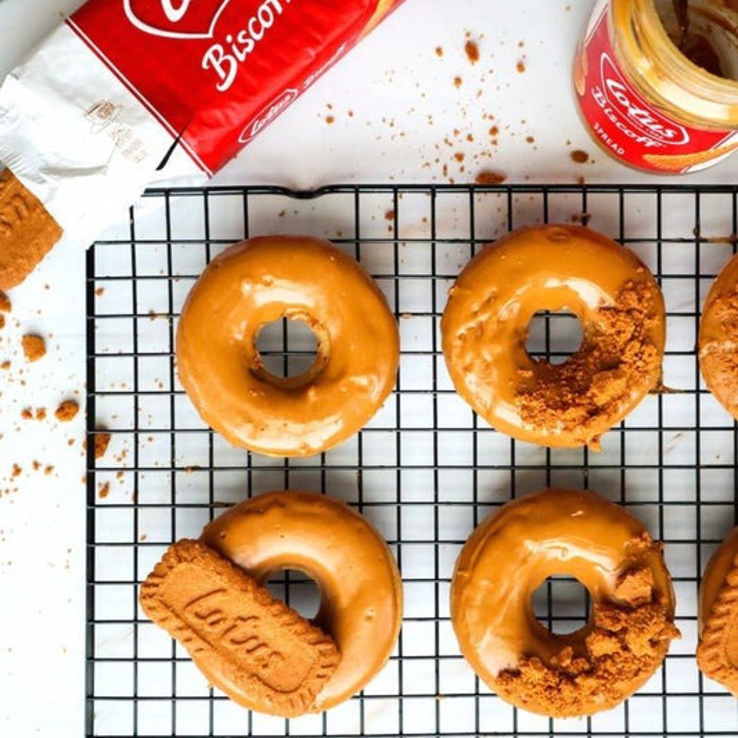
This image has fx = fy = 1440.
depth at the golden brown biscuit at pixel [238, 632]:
44 cm
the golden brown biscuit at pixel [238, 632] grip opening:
3 cm
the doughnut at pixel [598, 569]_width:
7 cm
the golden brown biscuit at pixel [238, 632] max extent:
6 cm
